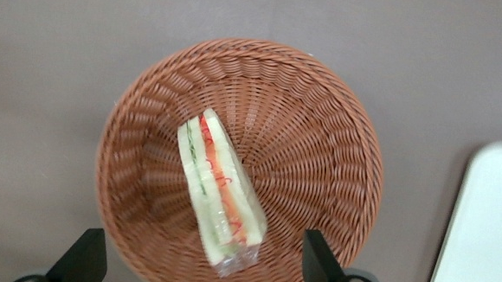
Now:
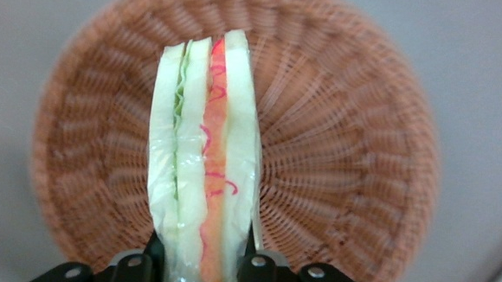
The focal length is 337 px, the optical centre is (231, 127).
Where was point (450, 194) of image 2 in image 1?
[397, 148]
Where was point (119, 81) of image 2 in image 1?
[144, 135]
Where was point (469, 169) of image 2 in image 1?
[404, 127]
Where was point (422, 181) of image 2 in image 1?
[365, 142]
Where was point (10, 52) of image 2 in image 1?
[60, 137]
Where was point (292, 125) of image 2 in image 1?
[270, 131]
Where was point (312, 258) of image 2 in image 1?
[315, 223]
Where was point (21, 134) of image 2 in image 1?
[79, 195]
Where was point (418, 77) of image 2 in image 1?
[346, 75]
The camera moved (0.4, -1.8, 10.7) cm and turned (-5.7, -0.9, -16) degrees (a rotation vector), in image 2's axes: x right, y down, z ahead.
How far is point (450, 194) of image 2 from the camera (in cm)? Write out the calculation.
Same point in image 1: (397, 148)
Lens distortion: small
With the camera's turn undone = (397, 148) rotated by (5.7, 0.9, 16) degrees = (395, 161)
Disparity in x = 395 − 450 = -55 px
Pixels from centre = 395 − 231 = 164 px
Depth = (focal length × move right − pixels from centre × move ahead) ÷ disparity = (337 × 0.4 − 164 × 10.7) ÷ (-55) = (134.8 − 1754.8) ÷ (-55) = -1620 ÷ (-55) = 29.5 cm
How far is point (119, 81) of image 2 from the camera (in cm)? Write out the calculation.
Same point in image 1: (144, 135)
Lens distortion: small
With the camera's turn undone = (144, 135) rotated by (5.7, 0.9, 16) degrees = (155, 78)
Disparity in x = 155 − 119 = 36 px
Pixels from centre = 155 − 231 = -76 px
Depth = (focal length × move right − pixels from centre × move ahead) ÷ disparity = (337 × 0.4 − (-76) × 10.7) ÷ 36 = (134.8 − (-813.2)) ÷ 36 = 948 ÷ 36 = 26.3 cm
